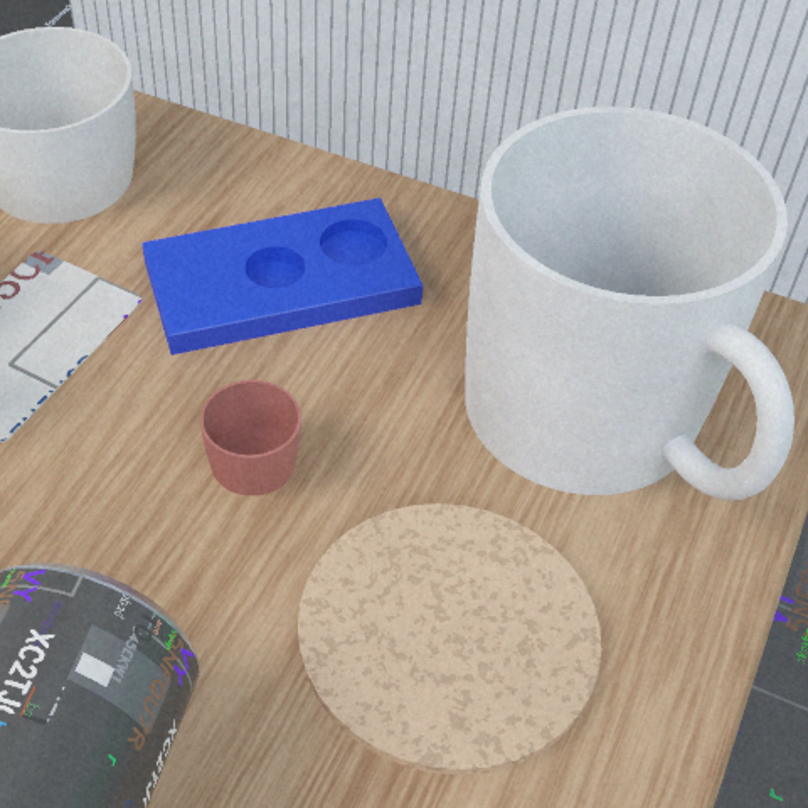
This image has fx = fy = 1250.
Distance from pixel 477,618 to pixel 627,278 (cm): 14.5 cm
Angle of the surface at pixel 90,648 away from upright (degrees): 67°
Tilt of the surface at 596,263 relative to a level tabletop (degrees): 87°
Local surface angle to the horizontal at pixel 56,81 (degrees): 85°
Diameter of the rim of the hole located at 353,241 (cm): 2.7 cm
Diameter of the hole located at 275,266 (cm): 2.3 cm
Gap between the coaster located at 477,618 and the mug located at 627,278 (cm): 2.1 cm
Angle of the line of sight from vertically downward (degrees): 41°
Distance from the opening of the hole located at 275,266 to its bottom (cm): 0.8 cm
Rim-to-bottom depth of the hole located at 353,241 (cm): 0.6 cm
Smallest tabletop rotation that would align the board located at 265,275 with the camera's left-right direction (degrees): 19°
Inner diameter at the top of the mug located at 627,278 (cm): 8.5 cm
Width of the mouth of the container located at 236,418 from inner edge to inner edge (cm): 3.2 cm
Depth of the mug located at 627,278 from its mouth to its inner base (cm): 9.3 cm
